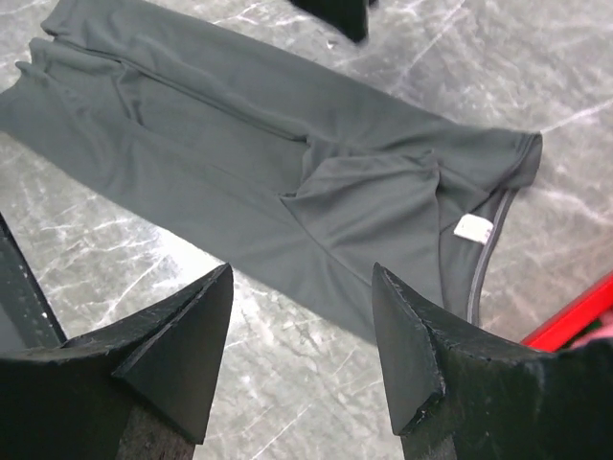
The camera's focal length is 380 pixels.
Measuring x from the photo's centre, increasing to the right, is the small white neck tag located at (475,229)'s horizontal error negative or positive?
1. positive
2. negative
1. positive
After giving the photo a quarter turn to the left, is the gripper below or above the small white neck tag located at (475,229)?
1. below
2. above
1. below
